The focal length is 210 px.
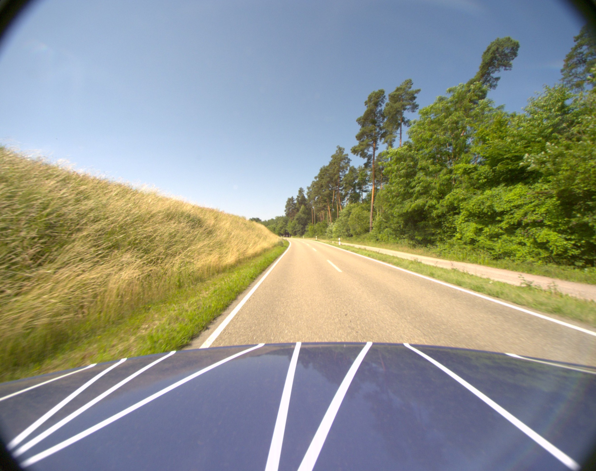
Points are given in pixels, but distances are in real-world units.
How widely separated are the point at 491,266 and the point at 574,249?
2945mm

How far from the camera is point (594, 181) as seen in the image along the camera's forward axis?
300 inches

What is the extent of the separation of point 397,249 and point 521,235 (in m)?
11.6

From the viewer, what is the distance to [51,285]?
3854 millimetres

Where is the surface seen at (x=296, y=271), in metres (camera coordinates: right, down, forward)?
(-0.12, 1.57, 9.91)

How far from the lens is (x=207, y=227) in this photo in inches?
565

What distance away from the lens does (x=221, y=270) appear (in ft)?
29.0

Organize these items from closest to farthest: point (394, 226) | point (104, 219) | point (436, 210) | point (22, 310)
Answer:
1. point (22, 310)
2. point (104, 219)
3. point (436, 210)
4. point (394, 226)

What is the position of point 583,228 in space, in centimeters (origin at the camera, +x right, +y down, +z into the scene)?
(1151, -39, 846)

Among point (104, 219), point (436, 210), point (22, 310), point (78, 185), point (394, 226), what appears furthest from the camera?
point (394, 226)

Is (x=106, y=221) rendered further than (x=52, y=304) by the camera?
Yes

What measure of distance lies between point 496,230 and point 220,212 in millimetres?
26033

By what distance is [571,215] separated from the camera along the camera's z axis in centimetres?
913

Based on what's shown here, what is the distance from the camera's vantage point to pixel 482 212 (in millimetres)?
12116

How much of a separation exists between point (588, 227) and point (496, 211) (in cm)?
332

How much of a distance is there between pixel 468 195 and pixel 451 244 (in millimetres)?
3870

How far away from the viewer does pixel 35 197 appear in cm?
602

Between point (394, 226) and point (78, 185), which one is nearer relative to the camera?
point (78, 185)

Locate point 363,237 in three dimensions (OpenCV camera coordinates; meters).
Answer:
(12.84, -0.14, 41.93)

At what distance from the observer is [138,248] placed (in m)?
7.21

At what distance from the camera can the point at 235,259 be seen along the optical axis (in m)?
11.1

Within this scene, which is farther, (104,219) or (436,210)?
(436,210)

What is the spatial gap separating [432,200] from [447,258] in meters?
4.62
